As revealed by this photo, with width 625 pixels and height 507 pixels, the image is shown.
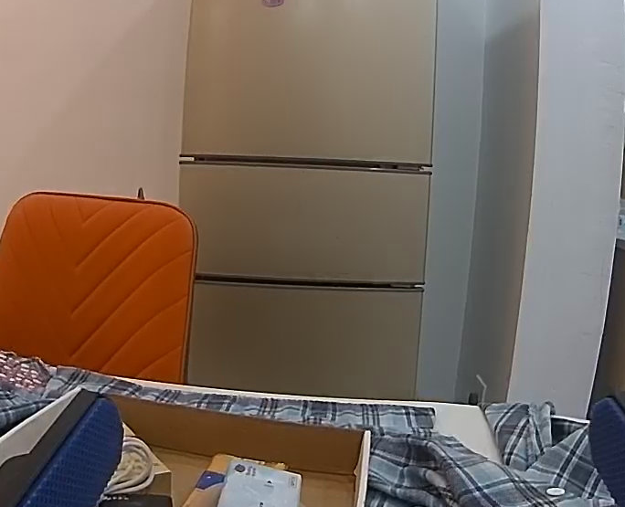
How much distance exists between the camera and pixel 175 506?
348 millimetres

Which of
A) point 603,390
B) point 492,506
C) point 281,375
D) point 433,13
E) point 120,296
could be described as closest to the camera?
point 492,506

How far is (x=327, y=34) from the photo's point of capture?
3.547 feet

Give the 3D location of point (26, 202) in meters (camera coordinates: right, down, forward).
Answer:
(-0.412, -0.069, 0.729)

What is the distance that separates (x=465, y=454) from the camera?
1.267 feet

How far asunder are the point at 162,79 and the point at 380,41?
78.5cm

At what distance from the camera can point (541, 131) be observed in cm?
117.9

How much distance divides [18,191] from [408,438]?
164.1 cm

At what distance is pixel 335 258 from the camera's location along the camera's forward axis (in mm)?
1148

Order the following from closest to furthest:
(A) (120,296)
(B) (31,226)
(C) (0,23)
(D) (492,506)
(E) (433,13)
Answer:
(D) (492,506)
(A) (120,296)
(B) (31,226)
(E) (433,13)
(C) (0,23)

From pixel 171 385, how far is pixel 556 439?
38.3 cm

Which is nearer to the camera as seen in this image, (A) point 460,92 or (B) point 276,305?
(B) point 276,305

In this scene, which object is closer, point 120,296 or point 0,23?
point 120,296

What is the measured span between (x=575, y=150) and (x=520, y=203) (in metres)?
0.19

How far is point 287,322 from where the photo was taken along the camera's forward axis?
116.9 cm

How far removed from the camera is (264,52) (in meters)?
1.09

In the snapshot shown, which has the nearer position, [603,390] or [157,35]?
[603,390]

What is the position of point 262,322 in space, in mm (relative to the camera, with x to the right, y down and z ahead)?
(-105, 144, 1171)

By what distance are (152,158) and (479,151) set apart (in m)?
0.99

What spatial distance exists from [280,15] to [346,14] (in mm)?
135

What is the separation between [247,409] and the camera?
1.710ft

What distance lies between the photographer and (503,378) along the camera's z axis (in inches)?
51.36

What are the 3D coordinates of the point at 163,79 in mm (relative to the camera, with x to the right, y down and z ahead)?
(-455, -518, 1590)
